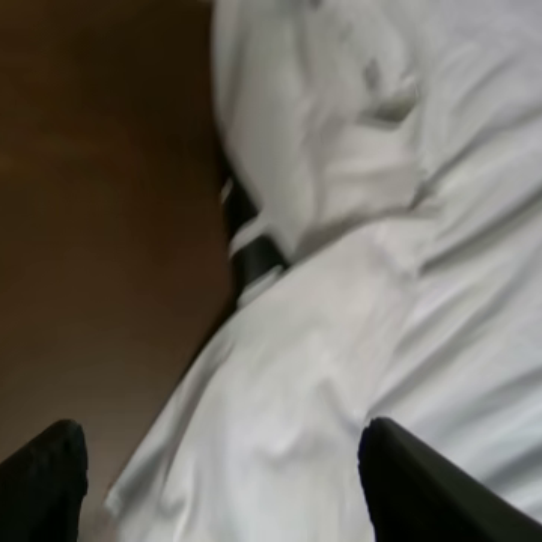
lateral offset of the white fabric at (487, 318) from the gripper fingers, in metres? Round it. -> right 0.17
Along the tool's pointing axis, how far past the tip is the white fabric at (487, 318), in metres? Round it. Number only. -> 0.19
